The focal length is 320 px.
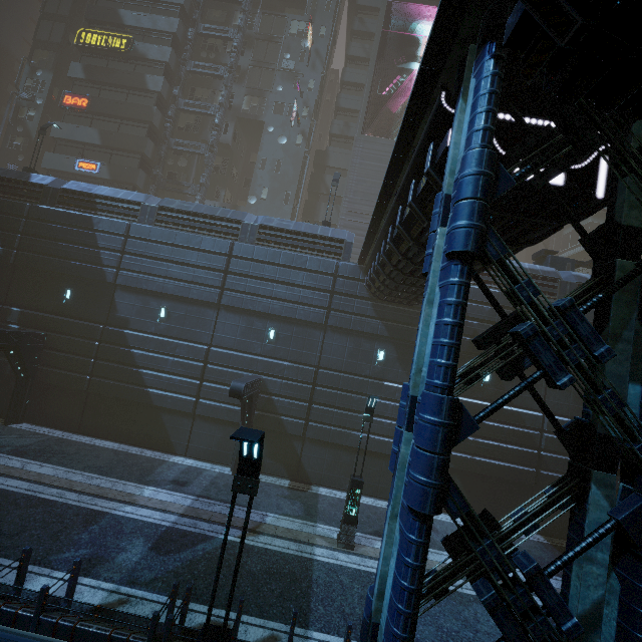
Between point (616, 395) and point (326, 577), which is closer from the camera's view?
point (616, 395)

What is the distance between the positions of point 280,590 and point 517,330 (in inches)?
391

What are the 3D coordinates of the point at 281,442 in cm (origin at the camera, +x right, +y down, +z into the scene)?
(-210, 645, 1698)

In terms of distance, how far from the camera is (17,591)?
23.5 ft

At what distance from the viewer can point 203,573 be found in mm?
9250

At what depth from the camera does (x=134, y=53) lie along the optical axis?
29.8 metres

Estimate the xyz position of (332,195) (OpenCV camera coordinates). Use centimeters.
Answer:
(118, -1288, 3284)

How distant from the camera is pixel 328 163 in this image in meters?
33.1

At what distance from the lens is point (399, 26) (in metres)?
48.6

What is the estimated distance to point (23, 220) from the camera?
18.3 metres

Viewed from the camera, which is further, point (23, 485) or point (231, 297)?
point (231, 297)

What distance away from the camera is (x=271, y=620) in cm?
814

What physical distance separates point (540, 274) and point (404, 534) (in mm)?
18738

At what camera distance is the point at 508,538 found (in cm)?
457

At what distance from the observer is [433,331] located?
4051mm

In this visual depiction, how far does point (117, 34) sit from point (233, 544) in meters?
42.1

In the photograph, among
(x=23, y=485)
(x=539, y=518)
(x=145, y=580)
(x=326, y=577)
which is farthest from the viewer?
(x=23, y=485)

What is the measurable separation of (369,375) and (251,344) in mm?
6626

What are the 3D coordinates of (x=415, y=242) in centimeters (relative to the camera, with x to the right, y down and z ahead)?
(254, -211, 861)

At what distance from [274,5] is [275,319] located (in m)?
38.6

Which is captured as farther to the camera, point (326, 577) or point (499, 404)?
point (326, 577)

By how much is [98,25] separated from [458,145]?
43001mm

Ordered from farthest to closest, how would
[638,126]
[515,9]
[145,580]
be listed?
[145,580] > [638,126] > [515,9]
